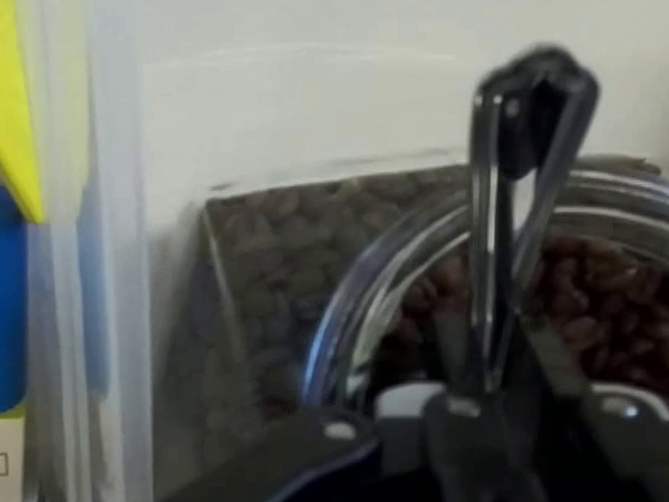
- From the viewpoint of this shot, is the spot at (477, 20) under 41 cm away? Format: JSON
- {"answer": true}
- Which is the closer of the two, the spot at (226, 121) or the spot at (570, 335)? Format: JSON
- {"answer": "spot at (570, 335)"}
- Find the depth of the spot at (344, 199). Measure in cm. Format: JSON
- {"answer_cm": 20.5}
- So which is further, the spot at (458, 487) or the spot at (41, 317)? Format: JSON
- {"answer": "spot at (41, 317)"}
- Check whether the distance from the camera to the spot at (323, 216) exceeds 40 cm. Format: JSON
- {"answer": false}
